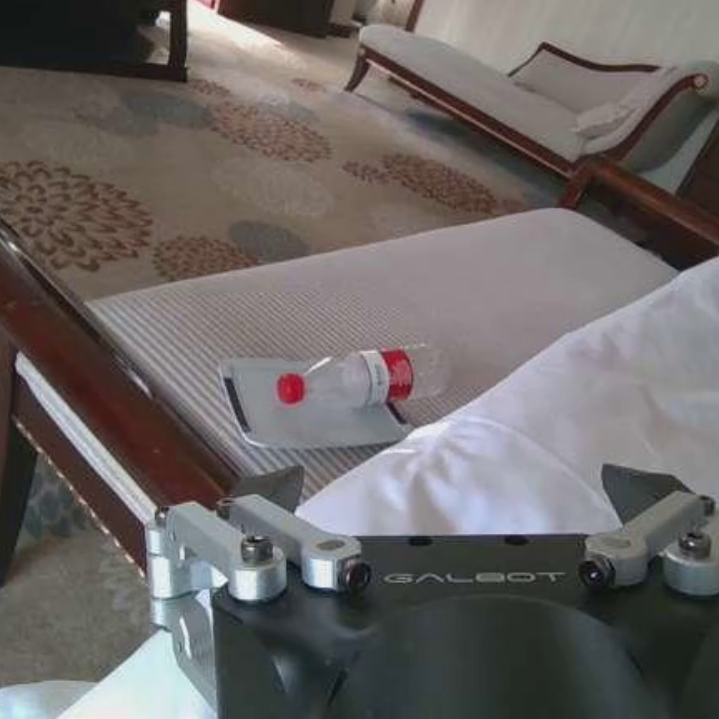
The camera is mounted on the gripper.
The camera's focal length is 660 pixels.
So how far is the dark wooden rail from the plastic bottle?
12.3 inches
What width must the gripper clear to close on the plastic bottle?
2.4 inches
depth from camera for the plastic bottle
28.4 inches
